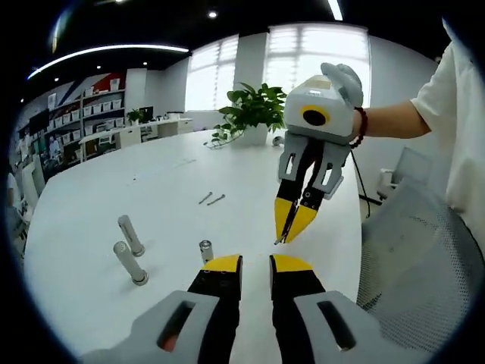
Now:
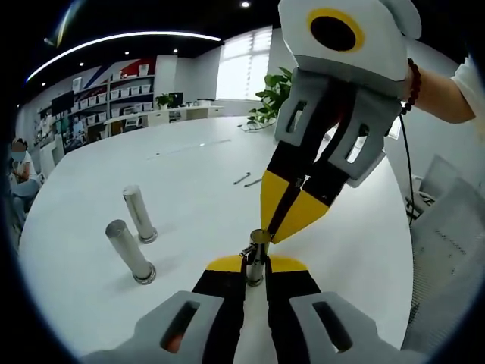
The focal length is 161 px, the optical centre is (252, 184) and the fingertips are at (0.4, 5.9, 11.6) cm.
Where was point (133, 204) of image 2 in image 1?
[126, 229]
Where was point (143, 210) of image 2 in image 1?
[133, 232]
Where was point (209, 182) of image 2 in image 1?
[180, 203]
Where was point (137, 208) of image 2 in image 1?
[129, 231]
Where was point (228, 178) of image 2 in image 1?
[195, 198]
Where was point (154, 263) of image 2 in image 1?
[146, 270]
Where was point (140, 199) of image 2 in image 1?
[130, 225]
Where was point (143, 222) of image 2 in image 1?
[134, 241]
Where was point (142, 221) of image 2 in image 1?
[133, 240]
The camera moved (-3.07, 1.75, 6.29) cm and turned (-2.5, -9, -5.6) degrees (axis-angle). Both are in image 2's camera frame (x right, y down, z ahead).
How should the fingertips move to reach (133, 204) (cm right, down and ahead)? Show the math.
In image 1: (126, 229)
Lens distortion: too large to triangulate
Estimated depth ≈ 12.3 cm
Right of the camera ≈ -11.5 cm
Down from the camera ≈ 1.9 cm
From the fingertips = (right, down, depth) − fingertips = (-11.5, 1.9, 12.3) − (0.4, 5.9, 11.6) = (-11.9, -4.0, 0.7) cm
Is that point where the fingertips would close? no
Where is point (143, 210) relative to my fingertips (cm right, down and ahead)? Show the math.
In image 1: (133, 232)
Lens distortion: too large to triangulate
Estimated depth ≈ 13.6 cm
Right of the camera ≈ -11.3 cm
Down from the camera ≈ 2.6 cm
From the fingertips = (right, down, depth) − fingertips = (-11.3, 2.6, 13.6) − (0.4, 5.9, 11.6) = (-11.7, -3.3, 2.0) cm
Is that point where the fingertips would close? no
